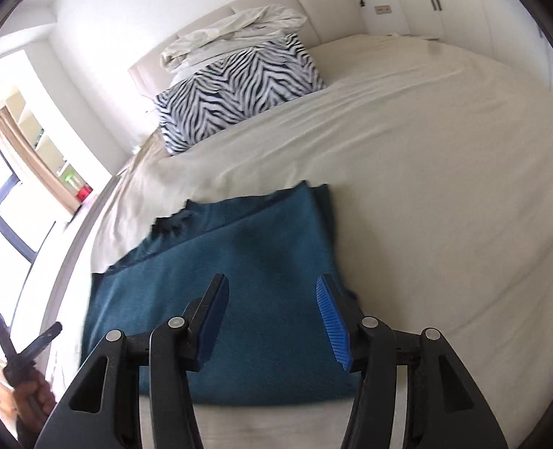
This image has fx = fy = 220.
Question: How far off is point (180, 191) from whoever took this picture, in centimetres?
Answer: 46.7 cm or so.

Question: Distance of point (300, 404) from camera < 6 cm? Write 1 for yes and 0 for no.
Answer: 0

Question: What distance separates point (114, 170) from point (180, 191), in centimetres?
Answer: They're about 178.9 cm apart.

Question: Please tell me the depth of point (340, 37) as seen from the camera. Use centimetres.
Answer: Around 104.7 cm.

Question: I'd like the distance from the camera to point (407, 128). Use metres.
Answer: Maybe 0.276 m.

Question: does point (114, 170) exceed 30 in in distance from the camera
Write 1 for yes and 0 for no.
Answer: 1

